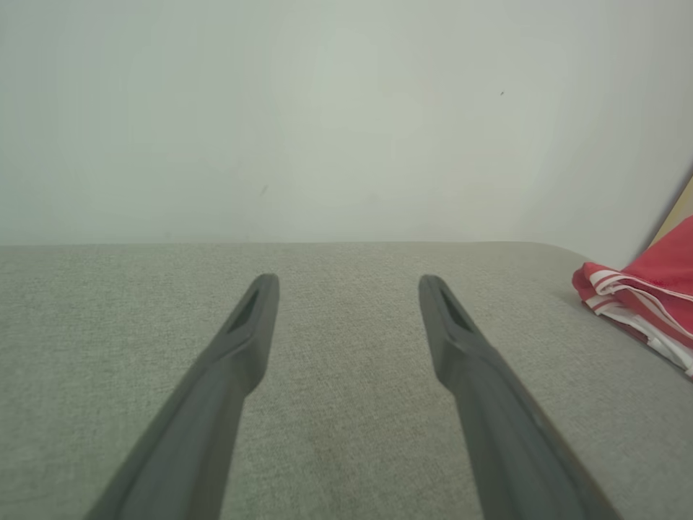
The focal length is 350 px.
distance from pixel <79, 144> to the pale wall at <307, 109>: 26.8cm
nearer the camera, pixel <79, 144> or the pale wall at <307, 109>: Pixel <79, 144>
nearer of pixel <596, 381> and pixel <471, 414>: Pixel <471, 414>
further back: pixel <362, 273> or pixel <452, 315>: Pixel <362, 273>
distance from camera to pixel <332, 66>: 45.5cm
